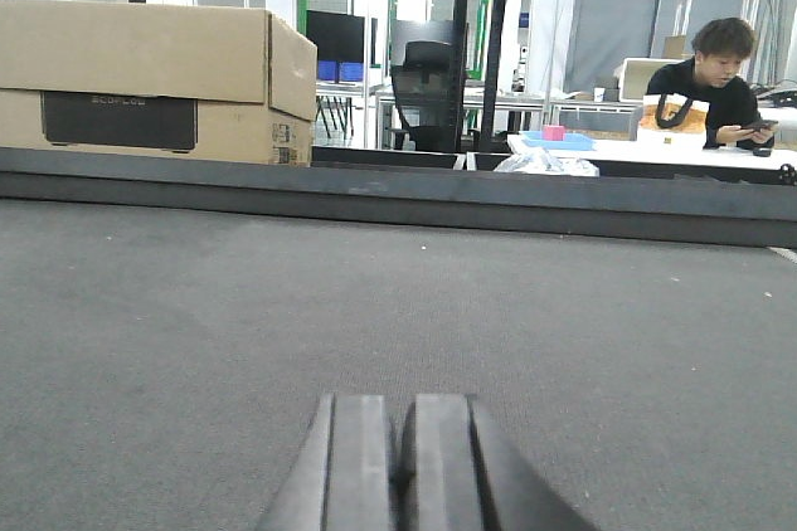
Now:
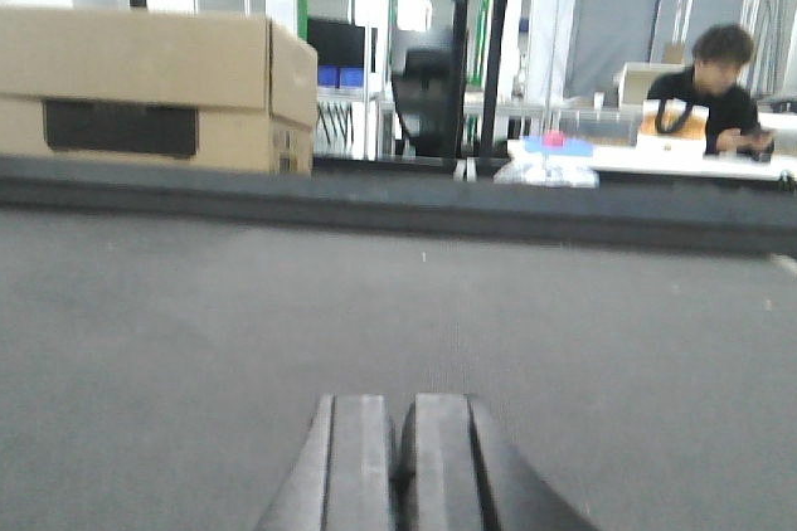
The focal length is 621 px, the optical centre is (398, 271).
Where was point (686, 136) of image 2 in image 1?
[687, 130]
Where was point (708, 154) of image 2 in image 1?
[708, 147]
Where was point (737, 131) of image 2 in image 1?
[737, 125]
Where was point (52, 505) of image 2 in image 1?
[51, 491]
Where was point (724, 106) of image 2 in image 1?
[724, 100]
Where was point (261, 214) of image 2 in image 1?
[260, 207]
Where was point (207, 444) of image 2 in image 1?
[206, 432]
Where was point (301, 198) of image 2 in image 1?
[300, 190]
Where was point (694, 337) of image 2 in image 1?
[693, 327]
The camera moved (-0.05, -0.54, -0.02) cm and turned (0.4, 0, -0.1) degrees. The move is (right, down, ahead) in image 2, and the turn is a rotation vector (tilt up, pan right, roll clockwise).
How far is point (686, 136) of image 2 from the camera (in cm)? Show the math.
Match in image 1: (687, 130)
Lens distortion: small
Corrected for the turn = (687, 130) rotated by (-0.4, 0, 0.1) degrees = (687, 135)
Parallax in x = 687 - 686 = 1 px, too small to triangulate
Depth by eye ≈ 205.1 cm
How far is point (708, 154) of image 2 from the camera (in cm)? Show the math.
Match in image 1: (708, 147)
Lens distortion: small
Corrected for the turn = (708, 147) rotated by (-0.4, 0, 0.1) degrees = (708, 152)
Parallax in y = 152 - 154 = -2 px, too small to triangulate
Depth by eye ≈ 208.1 cm
